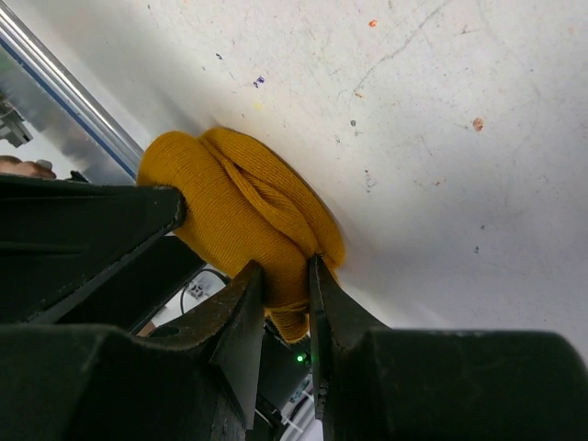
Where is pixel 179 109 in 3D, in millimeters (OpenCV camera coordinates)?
(-54, -48, 160)

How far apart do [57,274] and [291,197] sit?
0.082 meters

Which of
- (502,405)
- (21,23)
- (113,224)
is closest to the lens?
(502,405)

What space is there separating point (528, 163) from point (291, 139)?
69 millimetres

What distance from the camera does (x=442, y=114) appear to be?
73 millimetres

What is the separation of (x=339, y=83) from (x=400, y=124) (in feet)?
0.057

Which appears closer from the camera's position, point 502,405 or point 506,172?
point 502,405

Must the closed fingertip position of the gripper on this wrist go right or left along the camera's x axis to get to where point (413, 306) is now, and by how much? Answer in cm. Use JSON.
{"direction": "right", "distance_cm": 5.1}

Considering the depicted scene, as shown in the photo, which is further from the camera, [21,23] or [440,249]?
[21,23]

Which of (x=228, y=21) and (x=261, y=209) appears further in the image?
(x=261, y=209)

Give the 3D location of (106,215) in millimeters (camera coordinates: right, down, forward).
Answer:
(-69, -1, 126)

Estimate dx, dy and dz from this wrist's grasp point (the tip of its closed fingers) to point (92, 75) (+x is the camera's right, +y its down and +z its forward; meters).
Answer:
(-0.117, -0.102, 0.060)

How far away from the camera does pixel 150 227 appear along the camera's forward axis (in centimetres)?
12.6

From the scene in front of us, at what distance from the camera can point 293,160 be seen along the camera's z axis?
0.126 metres

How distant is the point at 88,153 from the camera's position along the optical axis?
1.350ft

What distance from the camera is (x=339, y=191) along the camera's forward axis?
121mm

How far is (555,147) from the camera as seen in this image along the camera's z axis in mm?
62

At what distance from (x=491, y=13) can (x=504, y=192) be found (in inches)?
1.45

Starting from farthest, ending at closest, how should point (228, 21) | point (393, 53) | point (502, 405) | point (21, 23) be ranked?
1. point (21, 23)
2. point (228, 21)
3. point (393, 53)
4. point (502, 405)

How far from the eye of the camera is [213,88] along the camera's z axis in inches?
4.97

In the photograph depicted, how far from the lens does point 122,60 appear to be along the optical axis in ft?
0.528

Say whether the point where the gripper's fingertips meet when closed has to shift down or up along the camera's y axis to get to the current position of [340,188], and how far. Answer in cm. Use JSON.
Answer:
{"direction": "up", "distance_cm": 2.8}

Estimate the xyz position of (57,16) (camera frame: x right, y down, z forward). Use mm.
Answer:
(-119, -99, 175)

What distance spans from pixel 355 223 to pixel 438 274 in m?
0.033

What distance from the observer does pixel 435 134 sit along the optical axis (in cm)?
7.7

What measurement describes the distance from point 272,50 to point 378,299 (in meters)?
0.118

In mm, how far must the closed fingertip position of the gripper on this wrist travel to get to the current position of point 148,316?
81
